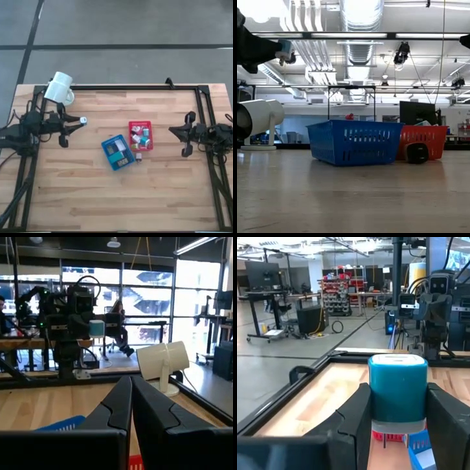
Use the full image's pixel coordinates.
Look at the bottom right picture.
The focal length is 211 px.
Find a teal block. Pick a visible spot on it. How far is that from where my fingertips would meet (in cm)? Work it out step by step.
Where the fingertips would meet: at (398, 392), depth ≈ 11.0 cm
Teal block: at (397, 391), depth ≈ 9.5 cm
Forward = object depth − fingertip depth = 9.5 − 11.0 = -1.5 cm
Right of the fingertips ≈ -0.2 cm
Down from the fingertips ≈ -0.3 cm
Total distance = √(forward² + right² + down²) = √((-1.5)² + (-0.2)² + (-0.3)²) = 1.5 cm
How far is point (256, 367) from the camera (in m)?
2.89
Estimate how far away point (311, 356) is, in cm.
320.2
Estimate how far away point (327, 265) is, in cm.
495.0
